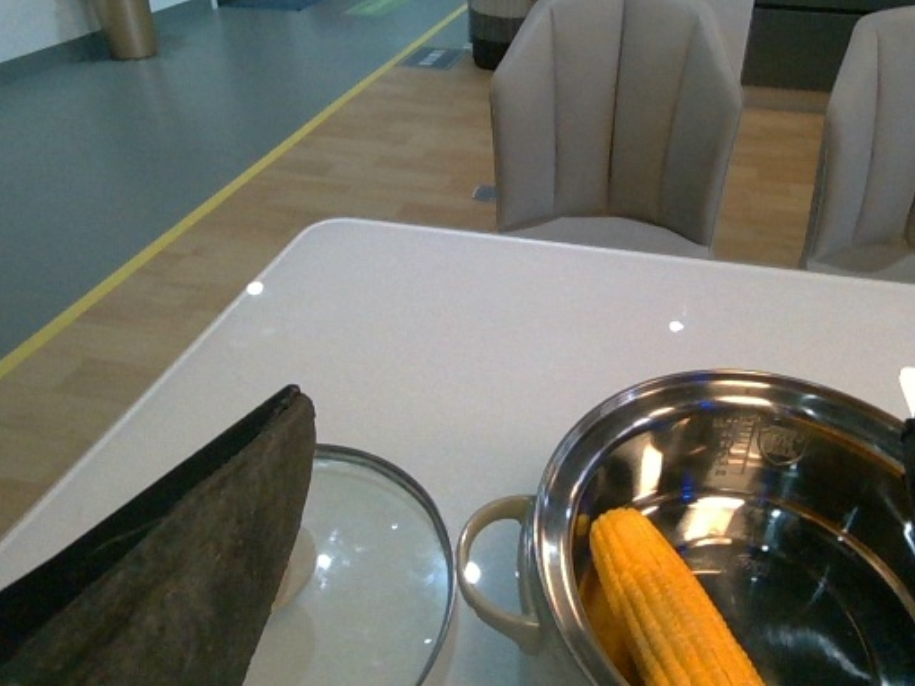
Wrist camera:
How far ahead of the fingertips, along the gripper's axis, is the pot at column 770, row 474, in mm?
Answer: 231 millimetres
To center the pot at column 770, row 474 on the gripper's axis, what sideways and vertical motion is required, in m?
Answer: Right by 0.130 metres, down by 0.254 metres
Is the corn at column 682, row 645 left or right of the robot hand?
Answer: Right
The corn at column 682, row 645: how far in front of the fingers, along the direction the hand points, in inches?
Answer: 4.0 inches
